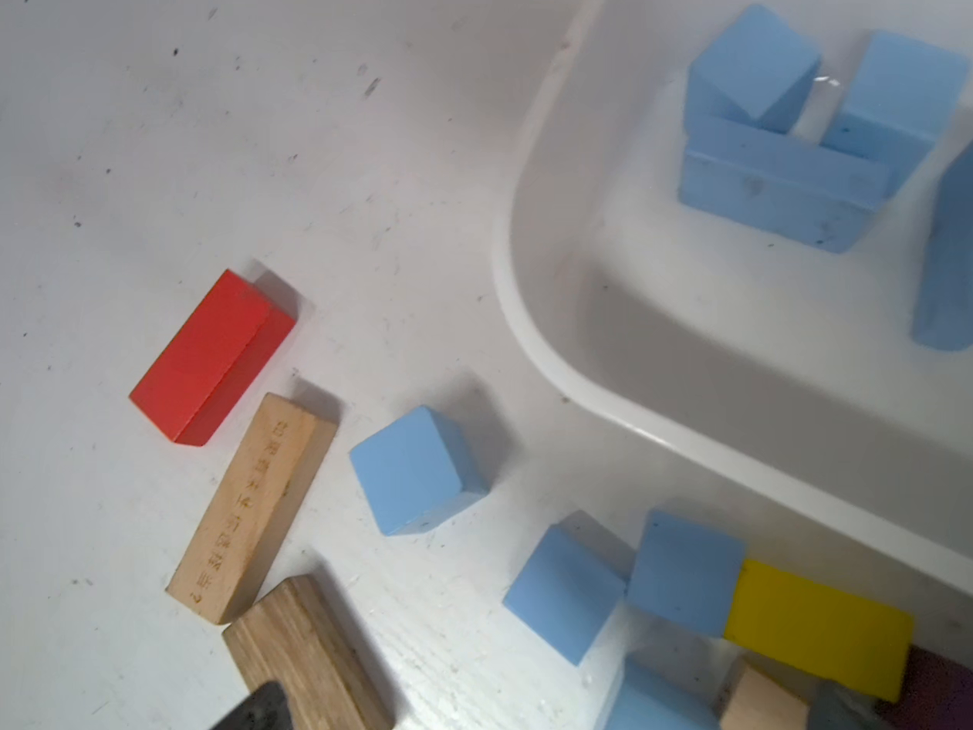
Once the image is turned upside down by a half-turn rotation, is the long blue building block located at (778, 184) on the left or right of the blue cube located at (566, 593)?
Left
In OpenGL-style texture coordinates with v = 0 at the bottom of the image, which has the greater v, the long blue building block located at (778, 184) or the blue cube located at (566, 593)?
The long blue building block
